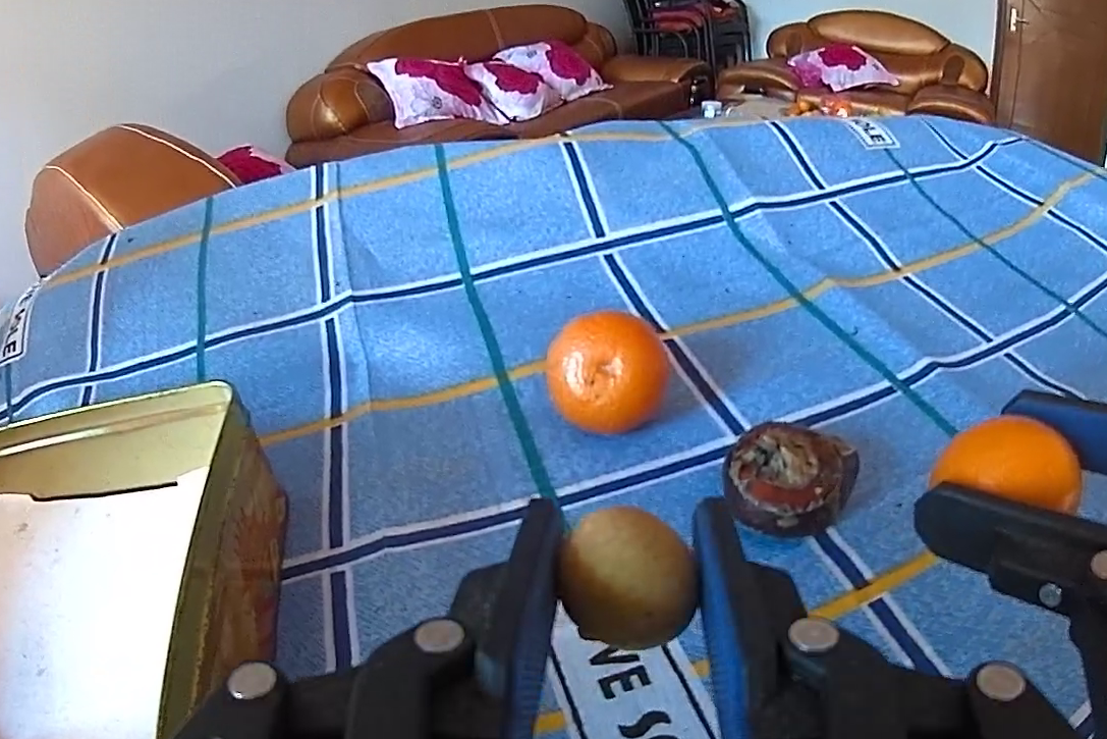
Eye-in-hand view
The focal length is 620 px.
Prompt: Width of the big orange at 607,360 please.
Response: 1.8 inches

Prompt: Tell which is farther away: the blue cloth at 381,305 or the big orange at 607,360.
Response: the blue cloth

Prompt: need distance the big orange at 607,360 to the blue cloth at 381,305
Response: 5.6 inches

